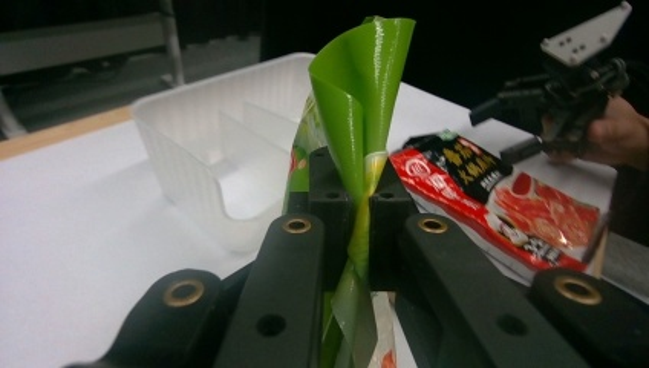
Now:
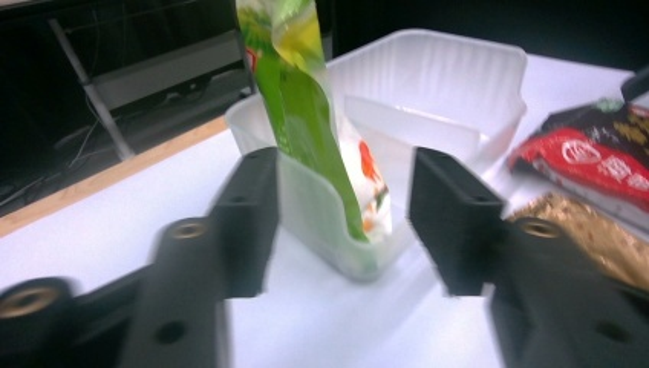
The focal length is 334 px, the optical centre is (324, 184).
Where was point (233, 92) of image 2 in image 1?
[152, 77]
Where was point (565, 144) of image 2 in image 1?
[409, 161]
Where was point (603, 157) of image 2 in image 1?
[431, 173]
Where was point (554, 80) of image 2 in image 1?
[425, 110]
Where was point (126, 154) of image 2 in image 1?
[13, 129]
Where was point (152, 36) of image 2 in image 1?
[57, 1]
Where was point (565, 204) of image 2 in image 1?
hidden
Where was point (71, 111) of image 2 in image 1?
out of view
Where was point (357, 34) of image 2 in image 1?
[285, 39]
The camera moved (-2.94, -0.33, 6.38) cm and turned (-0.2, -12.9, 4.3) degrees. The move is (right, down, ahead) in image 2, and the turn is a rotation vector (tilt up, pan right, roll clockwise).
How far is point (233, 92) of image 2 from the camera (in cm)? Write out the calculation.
Same point in image 1: (152, 77)
Lens distortion: small
Corrected for the turn = (152, 77) rotated by (0.2, 12.9, -4.3) degrees = (232, 94)
Parallax in y = 94 − 92 = 2 px, too small to triangulate
Depth by eye ≈ 204.3 cm
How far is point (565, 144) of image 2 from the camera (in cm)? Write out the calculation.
Same point in image 1: (409, 161)
Lens distortion: small
Corrected for the turn = (409, 161) rotated by (0.2, 12.9, -4.3) degrees = (493, 148)
Parallax in x = 493 − 565 = -72 px
Pixels from centre = 493 − 324 = 169 px
Depth = (focal length × move right − pixels from centre × move ahead) ÷ parallax = (334 × (-2.94) − 169 × 6.38) ÷ (-72) = (-981.96 − 1078.22) ÷ (-72) = -2060.18 ÷ (-72) = 28.6 cm
